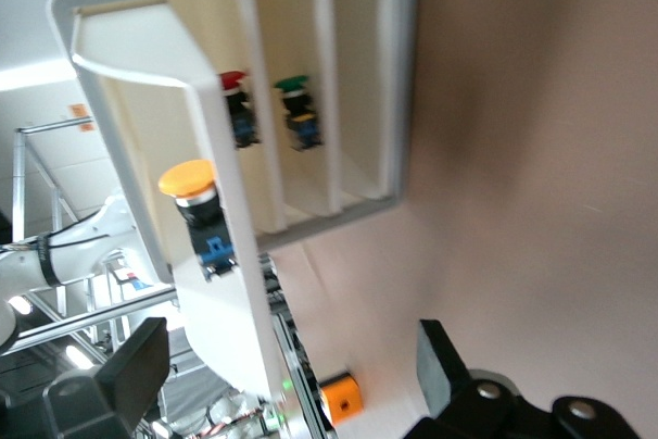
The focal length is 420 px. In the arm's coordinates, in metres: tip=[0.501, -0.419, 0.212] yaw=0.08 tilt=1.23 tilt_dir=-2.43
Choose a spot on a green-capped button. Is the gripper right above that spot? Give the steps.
Green-capped button: pixel (298, 111)
Where the gripper would land: (656, 189)
Gap right in the picture ≈ -0.292 m
Gap up in the picture ≈ -0.074 m (as if seen from straight overhead; perspective puts the point's pixel above the landing spot)
Picture right, in the arm's axes = (cos(yaw), sin(yaw)) = (cos(0.08), sin(0.08)) = (0.997, 0.080)
Picture up, in the arm's axes = (-sin(yaw), cos(yaw)) = (-0.080, 0.997)
Move = gap right · picture right + gap up · picture up = -0.292 · (0.997, 0.080) + (-0.074) · (-0.080, 0.997) = (-0.285, -0.097) m
Target = tip + move = (0.501, -0.419) + (-0.285, -0.097) = (0.216, -0.516) m
Distance to move = √((-0.285)² + (-0.097)²) = 0.301 m
Lined up (within 0.02 m)? 0.301 ≥ 0.02, so no
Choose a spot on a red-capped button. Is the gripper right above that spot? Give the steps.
Red-capped button: pixel (235, 104)
Where the gripper would land: (656, 189)
Gap right in the picture ≈ -0.308 m
Gap up in the picture ≈ -0.059 m (as if seen from straight overhead; perspective puts the point's pixel above the landing spot)
Picture right, in the arm's axes = (cos(yaw), sin(yaw)) = (cos(0.08), sin(0.08)) = (0.997, 0.080)
Picture up, in the arm's axes = (-sin(yaw), cos(yaw)) = (-0.080, 0.997)
Move = gap right · picture right + gap up · picture up = -0.308 · (0.997, 0.080) + (-0.059) · (-0.080, 0.997) = (-0.302, -0.083) m
Target = tip + move = (0.501, -0.419) + (-0.302, -0.083) = (0.199, -0.502) m
Distance to move = √((-0.302)² + (-0.083)²) = 0.313 m
Lined up (within 0.02 m)? 0.313 ≥ 0.02, so no
